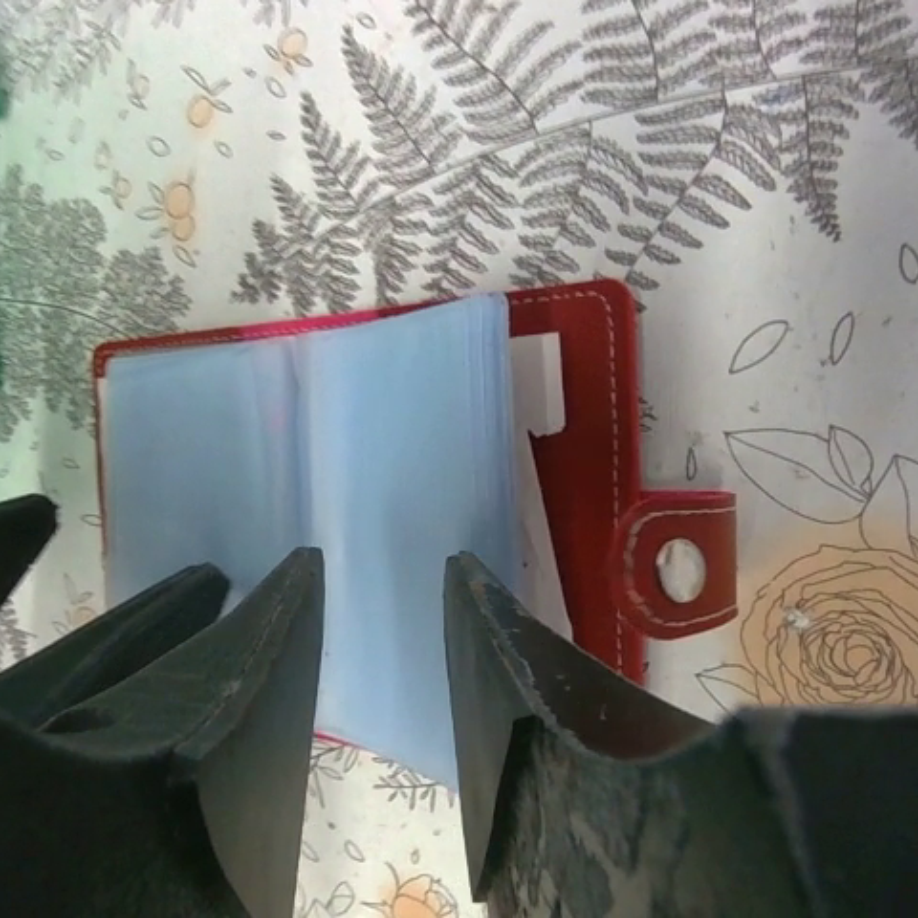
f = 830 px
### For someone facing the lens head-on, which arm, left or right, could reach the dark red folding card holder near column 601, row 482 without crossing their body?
left

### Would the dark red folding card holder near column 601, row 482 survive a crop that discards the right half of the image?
no

